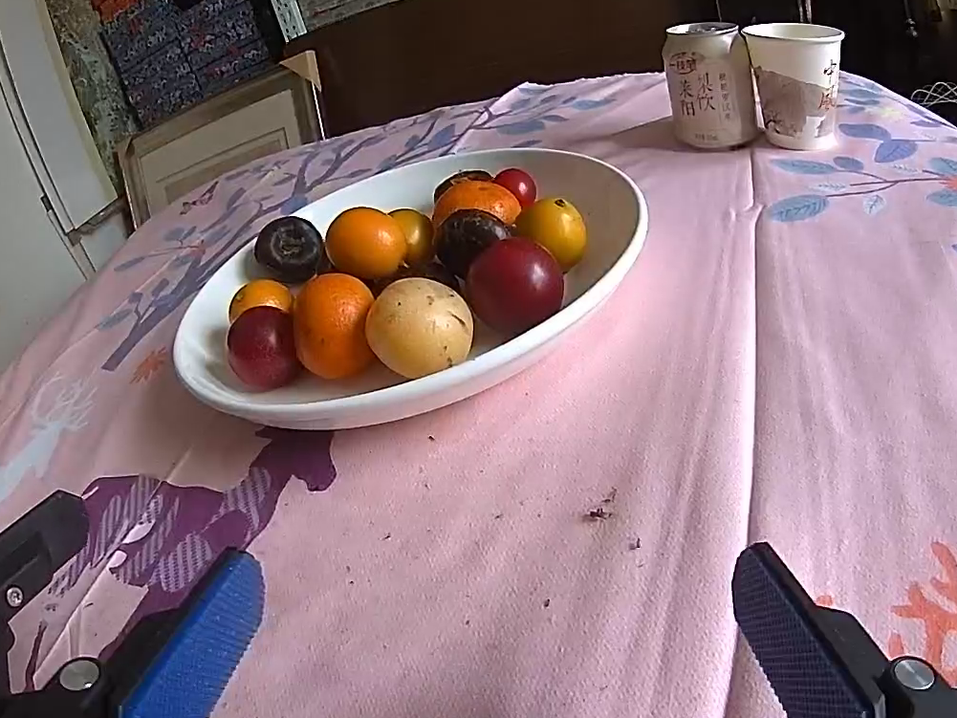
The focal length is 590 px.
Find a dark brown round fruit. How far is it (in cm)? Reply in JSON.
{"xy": [467, 232], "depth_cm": 25.6}
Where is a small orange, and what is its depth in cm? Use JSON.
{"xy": [334, 306], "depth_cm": 23.6}
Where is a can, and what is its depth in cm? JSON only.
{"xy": [706, 59], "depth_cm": 34.0}
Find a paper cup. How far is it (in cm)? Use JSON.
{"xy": [795, 59], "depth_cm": 30.5}
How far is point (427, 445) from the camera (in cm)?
23.0
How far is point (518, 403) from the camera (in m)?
0.23
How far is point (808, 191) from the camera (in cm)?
29.9
